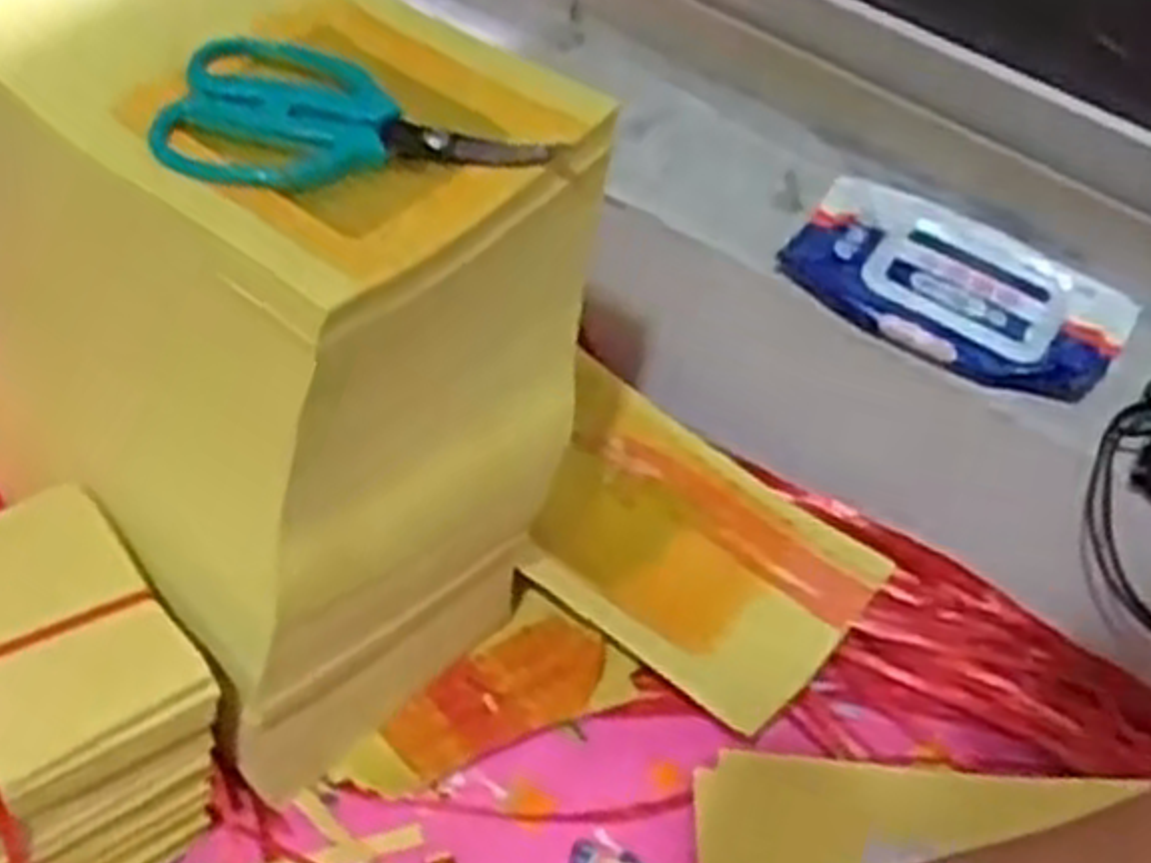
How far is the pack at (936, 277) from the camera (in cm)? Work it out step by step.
Edges: (804, 223), (1111, 367)
Real size ≈ 17.7 cm
Apparent size = sqrt((1111 - 804)^2 + (367 - 223)^2) = 339 px
Focal length ≈ 1490 px
Distance = focal length * real size / apparent size = 1490 * 17.7 / 339 = 77.8 cm
